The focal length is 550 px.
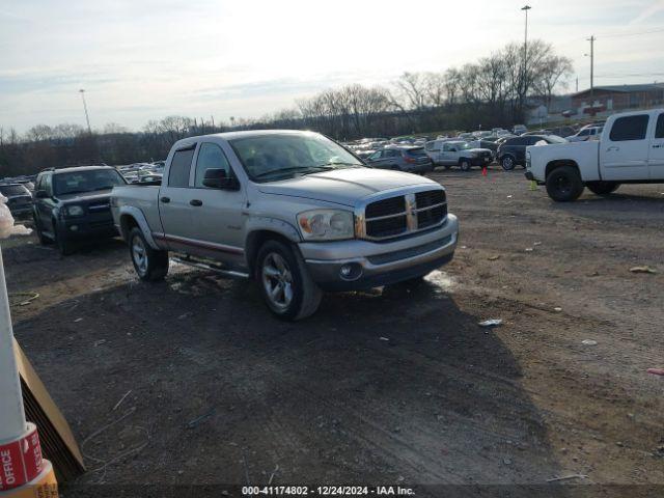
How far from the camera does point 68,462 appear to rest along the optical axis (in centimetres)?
339

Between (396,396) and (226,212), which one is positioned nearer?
(396,396)

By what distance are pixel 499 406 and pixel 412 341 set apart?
134cm

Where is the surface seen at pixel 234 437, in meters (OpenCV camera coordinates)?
(-0.65, 1.27, 3.68)

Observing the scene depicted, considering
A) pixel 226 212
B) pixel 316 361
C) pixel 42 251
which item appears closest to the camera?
pixel 316 361

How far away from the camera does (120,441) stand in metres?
3.82

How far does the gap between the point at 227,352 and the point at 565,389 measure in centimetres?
299

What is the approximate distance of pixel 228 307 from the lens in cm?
670

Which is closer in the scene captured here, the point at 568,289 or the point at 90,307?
the point at 568,289

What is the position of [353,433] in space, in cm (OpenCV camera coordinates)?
(14, 121, 357)

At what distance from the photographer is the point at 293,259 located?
5.32 m

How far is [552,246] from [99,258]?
29.2 feet

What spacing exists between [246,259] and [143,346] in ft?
4.58

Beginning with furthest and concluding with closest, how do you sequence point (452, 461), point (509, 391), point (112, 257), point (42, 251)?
point (42, 251)
point (112, 257)
point (509, 391)
point (452, 461)

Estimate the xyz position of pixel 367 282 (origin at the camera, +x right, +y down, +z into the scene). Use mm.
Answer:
(337, 317, 5133)

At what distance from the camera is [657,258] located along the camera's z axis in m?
7.17

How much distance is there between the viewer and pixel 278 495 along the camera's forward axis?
3035 millimetres

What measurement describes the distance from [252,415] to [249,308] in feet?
8.70

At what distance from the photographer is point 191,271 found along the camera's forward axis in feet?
29.8

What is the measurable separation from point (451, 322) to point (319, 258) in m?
1.50

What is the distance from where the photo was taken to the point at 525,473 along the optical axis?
9.94 ft

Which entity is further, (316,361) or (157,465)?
(316,361)

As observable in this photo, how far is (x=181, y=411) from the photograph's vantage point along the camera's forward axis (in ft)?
13.6
